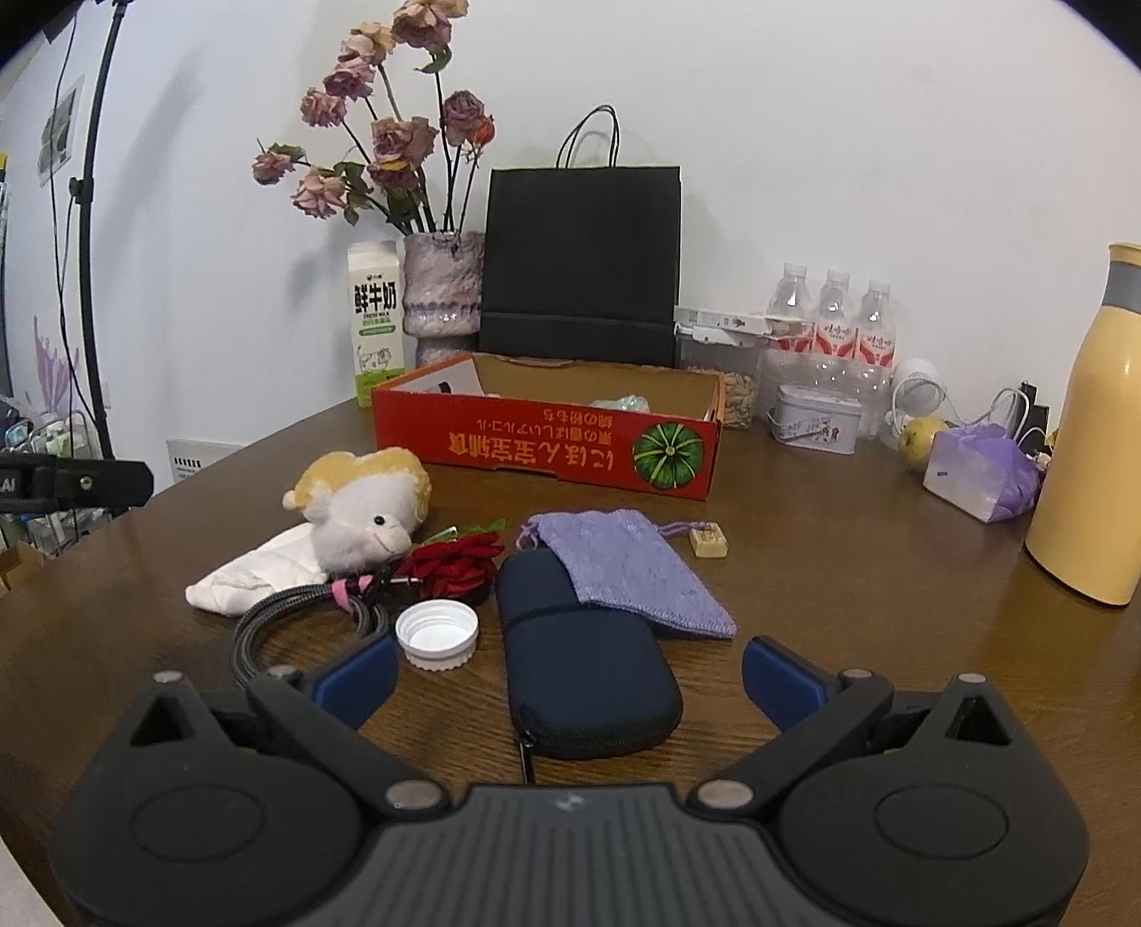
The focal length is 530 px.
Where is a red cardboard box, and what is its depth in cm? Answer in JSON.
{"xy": [469, 410], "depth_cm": 45.6}
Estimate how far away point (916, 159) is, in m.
0.499
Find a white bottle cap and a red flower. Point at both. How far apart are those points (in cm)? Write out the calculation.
White bottle cap: at (437, 632), depth ≈ 25.0 cm
Red flower: at (449, 567), depth ≈ 27.0 cm
Offset in the image plane ≈ 3.0 cm
Depth offset = 27.0 - 25.0 = 2.0 cm
Distance = √(offset in the image plane² + depth offset²) = √(3.0² + 2.0²) = 3.6 cm
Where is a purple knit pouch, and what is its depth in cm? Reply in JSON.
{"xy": [620, 561], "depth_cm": 29.7}
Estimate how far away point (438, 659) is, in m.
0.238
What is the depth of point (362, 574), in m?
0.287
